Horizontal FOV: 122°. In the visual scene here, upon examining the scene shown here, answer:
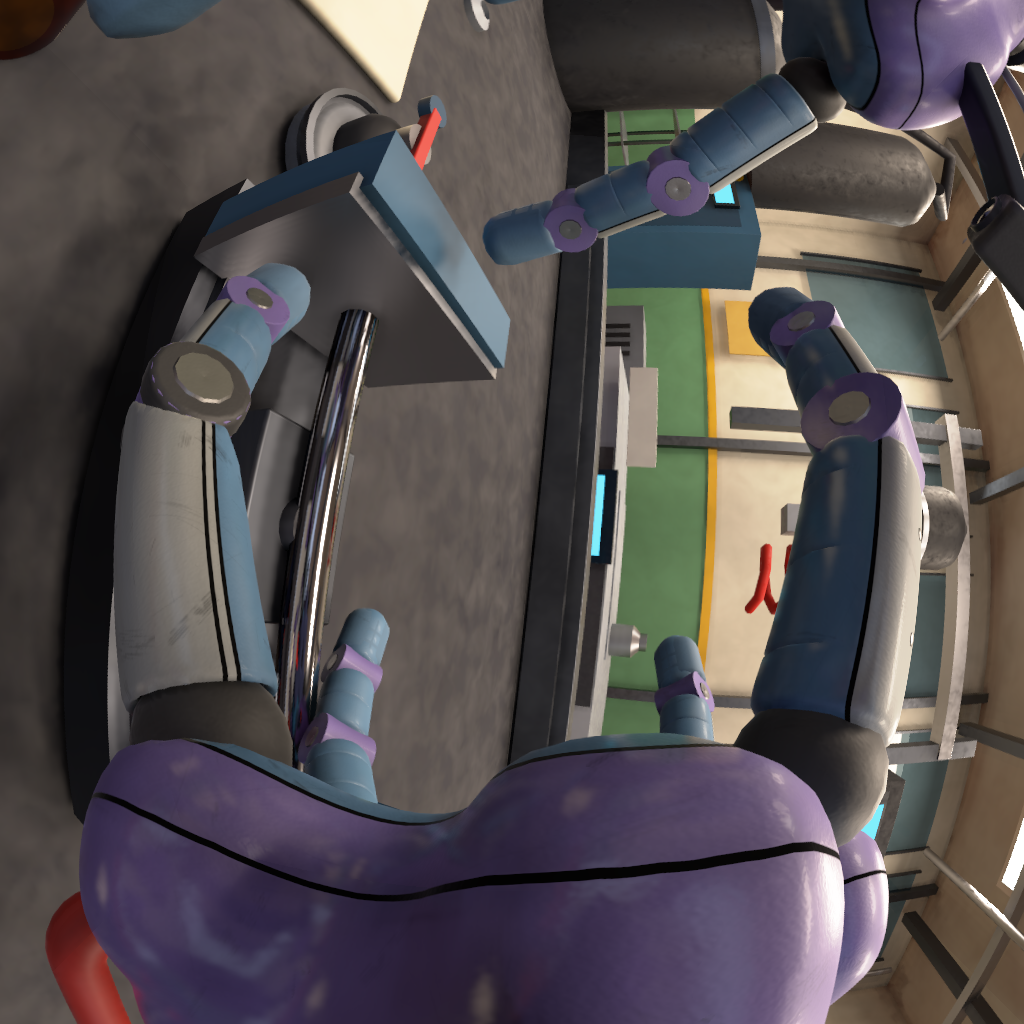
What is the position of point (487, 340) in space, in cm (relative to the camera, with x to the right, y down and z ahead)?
(-1.2, -8.0, 21.7)

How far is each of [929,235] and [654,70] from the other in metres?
6.486

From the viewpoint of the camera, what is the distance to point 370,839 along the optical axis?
0.140 ft

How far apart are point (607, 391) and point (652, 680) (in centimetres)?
304.3

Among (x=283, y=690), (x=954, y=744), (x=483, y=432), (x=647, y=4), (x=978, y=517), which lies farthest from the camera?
(x=978, y=517)

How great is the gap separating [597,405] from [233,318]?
0.824 m

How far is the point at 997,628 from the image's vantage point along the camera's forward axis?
306.8 centimetres

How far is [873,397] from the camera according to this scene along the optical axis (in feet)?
0.222

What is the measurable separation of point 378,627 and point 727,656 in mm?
4654

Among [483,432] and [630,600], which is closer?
[483,432]

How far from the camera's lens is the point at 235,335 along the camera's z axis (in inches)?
3.40

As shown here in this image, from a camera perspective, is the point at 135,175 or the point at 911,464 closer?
the point at 911,464

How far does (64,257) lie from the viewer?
0.123m

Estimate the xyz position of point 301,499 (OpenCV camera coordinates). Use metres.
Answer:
(-0.080, -0.005, 0.171)

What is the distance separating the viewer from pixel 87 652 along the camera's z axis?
0.130m

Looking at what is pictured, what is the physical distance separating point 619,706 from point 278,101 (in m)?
4.786

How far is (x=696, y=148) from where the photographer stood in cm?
11.4

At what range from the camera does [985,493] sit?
3.159 meters

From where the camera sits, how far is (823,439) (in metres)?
0.072

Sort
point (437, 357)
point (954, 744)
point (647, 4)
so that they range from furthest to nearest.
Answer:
point (954, 744) → point (647, 4) → point (437, 357)

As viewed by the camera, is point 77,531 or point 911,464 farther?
point 77,531

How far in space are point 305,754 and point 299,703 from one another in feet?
0.068

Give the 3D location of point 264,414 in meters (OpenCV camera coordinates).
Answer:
(-0.092, -0.036, 0.161)
